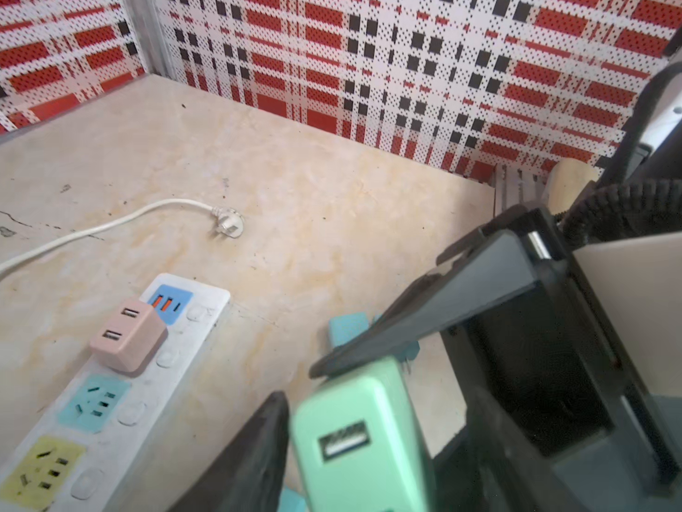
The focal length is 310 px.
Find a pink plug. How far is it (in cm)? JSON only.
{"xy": [125, 344], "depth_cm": 22.9}
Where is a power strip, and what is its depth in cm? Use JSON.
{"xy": [66, 468], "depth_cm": 21.4}
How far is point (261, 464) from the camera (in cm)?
7.3
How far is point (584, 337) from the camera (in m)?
0.106
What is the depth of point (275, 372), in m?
0.303
